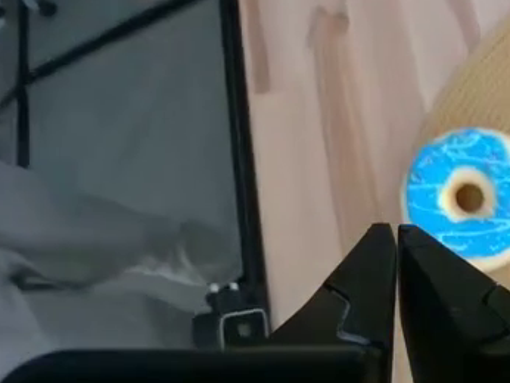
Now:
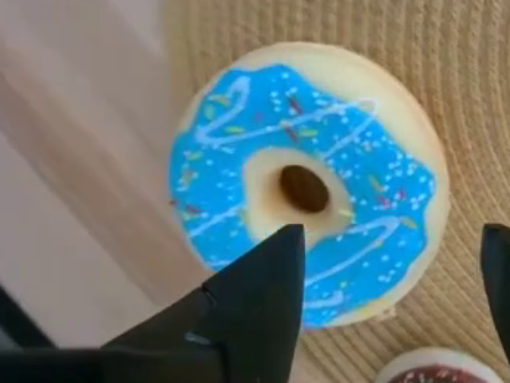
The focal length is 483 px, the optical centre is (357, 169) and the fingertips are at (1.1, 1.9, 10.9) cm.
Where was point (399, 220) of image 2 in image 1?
out of view
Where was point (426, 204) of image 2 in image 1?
out of view
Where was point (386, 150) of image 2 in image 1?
out of view
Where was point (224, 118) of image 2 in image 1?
[460, 146]
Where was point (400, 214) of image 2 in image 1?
out of view
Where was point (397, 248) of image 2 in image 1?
[506, 236]
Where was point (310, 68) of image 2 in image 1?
[507, 144]
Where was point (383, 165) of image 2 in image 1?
out of view
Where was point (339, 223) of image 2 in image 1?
[485, 214]
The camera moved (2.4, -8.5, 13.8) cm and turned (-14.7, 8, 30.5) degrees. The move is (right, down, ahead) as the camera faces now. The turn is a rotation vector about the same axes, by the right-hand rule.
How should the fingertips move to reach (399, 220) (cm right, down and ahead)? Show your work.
Match in image 1: out of view, so can't triangulate
Depth ≈ 12.3 cm
Right of the camera = (x - centre x) × depth / focal length = (399 - 357) × 12.3 / 483 = 1.1 cm
Down from the camera = (y - centre y) × depth / focal length = (220 - 169) × 12.3 / 483 = 1.3 cm
Offset = (right, down, depth) - fingertips = (1.1, 1.3, 12.3) - (1.1, 1.9, 10.9) = (0.0, -0.6, 1.4) cm
Is that point where the fingertips would close? maybe
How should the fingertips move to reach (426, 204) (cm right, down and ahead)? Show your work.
Match in image 1: out of view, so can't triangulate
Depth ≈ 12.3 cm
Right of the camera = (x - centre x) × depth / focal length = (426 - 357) × 12.3 / 483 = 1.8 cm
Down from the camera = (y - centre y) × depth / focal length = (204 - 169) × 12.3 / 483 = 0.9 cm
Offset = (right, down, depth) - fingertips = (1.8, 0.9, 12.3) - (1.1, 1.9, 10.9) = (0.7, -1.0, 1.4) cm
Is that point where the fingertips would close? no
